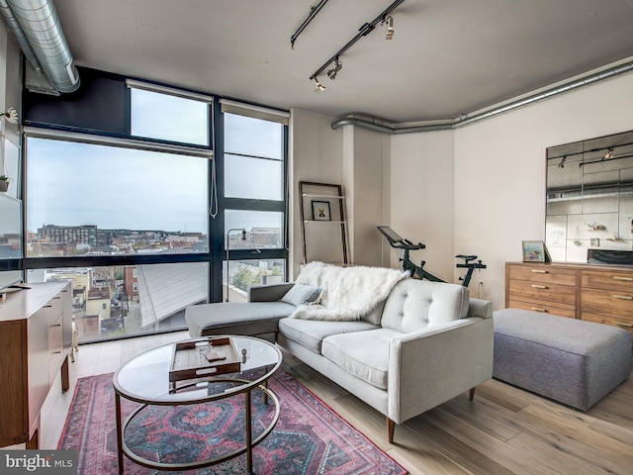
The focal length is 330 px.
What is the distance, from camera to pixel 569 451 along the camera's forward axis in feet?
5.61

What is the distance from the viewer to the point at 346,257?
4.74m

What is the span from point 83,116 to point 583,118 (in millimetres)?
5207

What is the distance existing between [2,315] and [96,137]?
2.45 m

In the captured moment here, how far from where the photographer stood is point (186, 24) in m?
2.67

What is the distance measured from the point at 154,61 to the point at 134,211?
1568mm

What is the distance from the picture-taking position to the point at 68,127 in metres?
3.29

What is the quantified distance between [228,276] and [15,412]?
261cm

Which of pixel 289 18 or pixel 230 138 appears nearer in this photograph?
pixel 289 18

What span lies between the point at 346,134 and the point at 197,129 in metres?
2.06

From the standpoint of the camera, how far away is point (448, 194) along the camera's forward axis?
4785mm

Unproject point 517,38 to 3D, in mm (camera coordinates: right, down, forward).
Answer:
(1745, -1728, 2838)

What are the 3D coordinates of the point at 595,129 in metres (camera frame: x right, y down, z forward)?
(2.87, -1.11, 3.36)

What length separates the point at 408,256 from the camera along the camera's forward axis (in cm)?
465

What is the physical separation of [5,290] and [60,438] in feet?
3.44

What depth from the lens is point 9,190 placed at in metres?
2.76

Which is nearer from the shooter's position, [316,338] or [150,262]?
[316,338]

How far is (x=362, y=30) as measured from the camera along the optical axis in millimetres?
2699

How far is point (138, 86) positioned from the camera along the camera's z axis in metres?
3.58

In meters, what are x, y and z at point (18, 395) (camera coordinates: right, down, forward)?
(-1.35, 0.71, 1.48)

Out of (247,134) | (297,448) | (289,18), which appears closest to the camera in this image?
(297,448)

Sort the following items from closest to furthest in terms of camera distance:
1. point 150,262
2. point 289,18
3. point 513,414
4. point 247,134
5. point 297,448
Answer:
point 297,448, point 513,414, point 289,18, point 150,262, point 247,134
